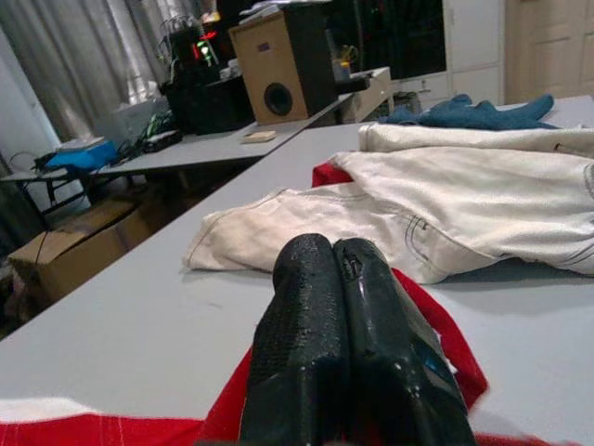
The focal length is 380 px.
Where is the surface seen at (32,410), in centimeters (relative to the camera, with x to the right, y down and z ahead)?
(-26.3, 18.1, 37.6)

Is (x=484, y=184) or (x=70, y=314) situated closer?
(x=484, y=184)

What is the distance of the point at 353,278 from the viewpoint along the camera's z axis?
7.4 centimetres

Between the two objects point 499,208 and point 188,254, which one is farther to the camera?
point 188,254

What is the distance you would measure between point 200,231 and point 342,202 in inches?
8.13

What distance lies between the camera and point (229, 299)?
1.525 ft

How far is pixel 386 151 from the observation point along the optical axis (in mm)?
520

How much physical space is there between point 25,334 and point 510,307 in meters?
0.594

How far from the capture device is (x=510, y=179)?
1.291 ft

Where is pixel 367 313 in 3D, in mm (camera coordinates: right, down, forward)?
(12, 15, 65)

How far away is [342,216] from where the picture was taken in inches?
19.48

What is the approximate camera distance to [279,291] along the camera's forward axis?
7.2 cm

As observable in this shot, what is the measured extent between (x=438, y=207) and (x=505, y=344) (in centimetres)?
15.0

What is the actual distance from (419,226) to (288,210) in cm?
19.9

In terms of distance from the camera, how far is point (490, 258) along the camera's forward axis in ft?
1.160

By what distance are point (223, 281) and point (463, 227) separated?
0.304 meters

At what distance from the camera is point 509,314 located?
0.337 metres

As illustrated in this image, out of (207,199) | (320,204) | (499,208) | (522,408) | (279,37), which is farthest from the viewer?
(279,37)

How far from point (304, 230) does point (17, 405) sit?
1.185 ft

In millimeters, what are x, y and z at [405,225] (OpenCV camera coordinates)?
(118, -2, 414)

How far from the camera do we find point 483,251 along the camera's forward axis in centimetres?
35.7

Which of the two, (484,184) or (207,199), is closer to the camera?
(484,184)

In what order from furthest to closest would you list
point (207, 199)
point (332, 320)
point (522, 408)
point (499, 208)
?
point (207, 199)
point (499, 208)
point (522, 408)
point (332, 320)
